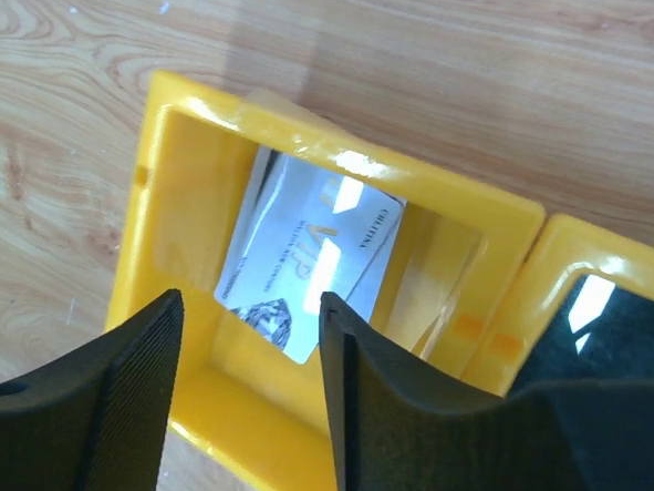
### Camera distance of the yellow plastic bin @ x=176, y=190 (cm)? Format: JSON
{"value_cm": 16.6}

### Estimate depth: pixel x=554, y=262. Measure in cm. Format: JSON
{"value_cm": 11.4}

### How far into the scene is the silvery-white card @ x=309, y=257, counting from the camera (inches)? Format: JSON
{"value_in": 8.0}

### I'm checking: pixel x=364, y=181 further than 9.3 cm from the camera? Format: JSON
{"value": true}

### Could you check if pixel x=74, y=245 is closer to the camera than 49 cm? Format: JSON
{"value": true}

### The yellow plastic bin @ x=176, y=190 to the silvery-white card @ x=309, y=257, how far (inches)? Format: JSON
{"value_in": 2.5}

